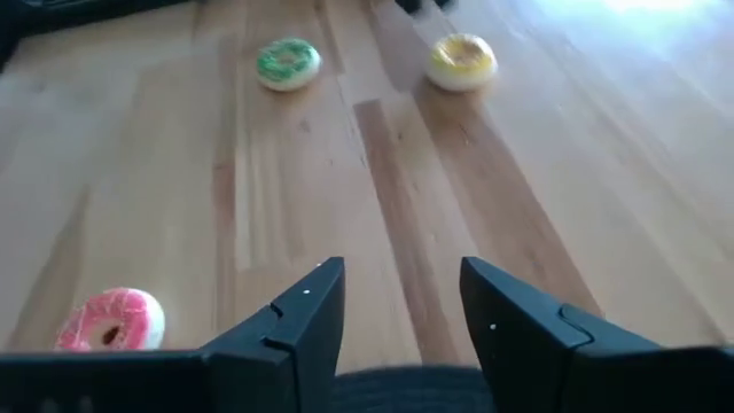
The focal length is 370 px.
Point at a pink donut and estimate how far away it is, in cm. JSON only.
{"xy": [118, 321], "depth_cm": 17.9}
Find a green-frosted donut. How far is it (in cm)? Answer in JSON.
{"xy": [289, 55], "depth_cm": 28.8}
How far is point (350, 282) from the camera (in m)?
0.193
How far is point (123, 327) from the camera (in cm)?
17.7
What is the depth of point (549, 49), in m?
0.281
